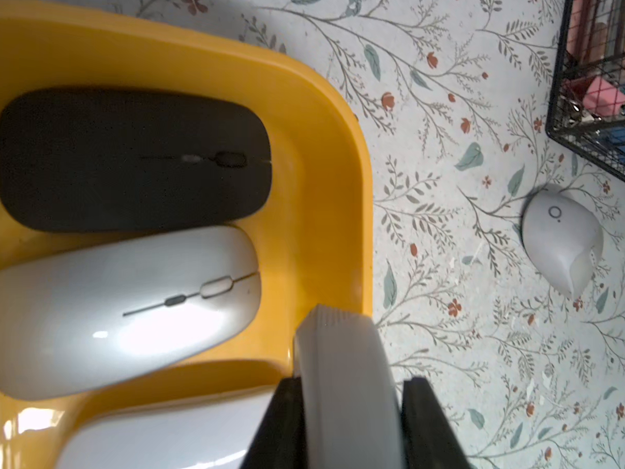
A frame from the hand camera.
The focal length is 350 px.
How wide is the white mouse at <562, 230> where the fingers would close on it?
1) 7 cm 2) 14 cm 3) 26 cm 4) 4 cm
1)
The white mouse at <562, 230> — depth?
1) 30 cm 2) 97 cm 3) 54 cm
1)
